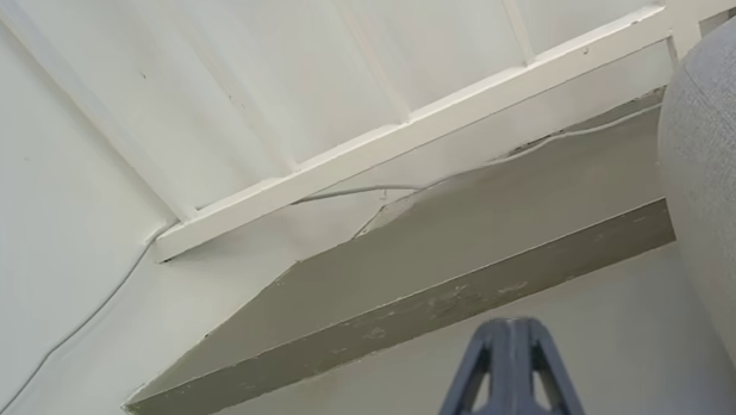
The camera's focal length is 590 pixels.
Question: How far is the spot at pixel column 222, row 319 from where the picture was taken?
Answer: approximately 43.6 in

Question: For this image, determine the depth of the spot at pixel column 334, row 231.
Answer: approximately 47.2 in

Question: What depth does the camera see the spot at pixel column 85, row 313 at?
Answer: approximately 38.9 in

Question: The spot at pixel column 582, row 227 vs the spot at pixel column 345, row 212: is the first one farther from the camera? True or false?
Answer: false

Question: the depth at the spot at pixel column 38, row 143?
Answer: approximately 37.3 in

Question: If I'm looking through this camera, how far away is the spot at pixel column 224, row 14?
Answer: approximately 42.5 in

